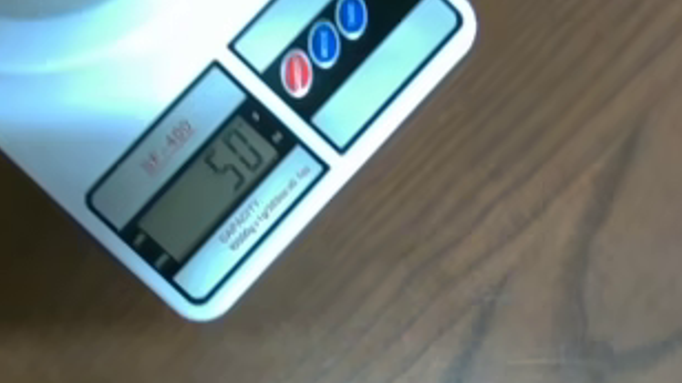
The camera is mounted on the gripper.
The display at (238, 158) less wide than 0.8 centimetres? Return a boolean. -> False
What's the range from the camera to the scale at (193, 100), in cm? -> About 25.0 centimetres
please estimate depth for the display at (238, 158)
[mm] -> About 252 millimetres
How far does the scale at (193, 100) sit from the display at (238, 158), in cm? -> About 2.5 centimetres
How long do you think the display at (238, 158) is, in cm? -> About 5.2 centimetres
